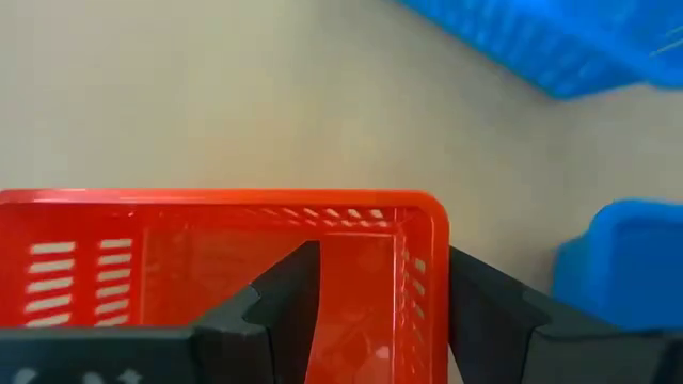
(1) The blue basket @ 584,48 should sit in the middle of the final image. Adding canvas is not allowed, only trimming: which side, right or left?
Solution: Left
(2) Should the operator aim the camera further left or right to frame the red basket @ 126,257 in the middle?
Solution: Left
